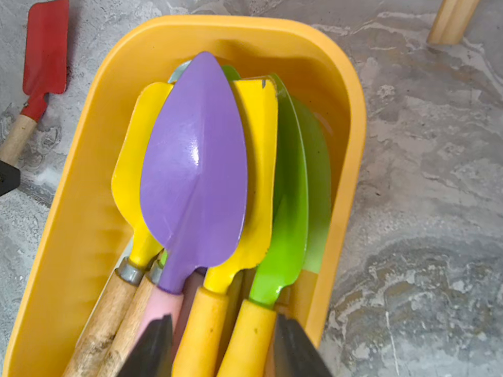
- If a cloth were dragged sideways across the view toward the right, which would be the final one it met, the purple blade or the red shovel?
- the purple blade
- Would the claim 'the red shovel sits to the left of the purple blade from the camera's view' be accurate?
- yes
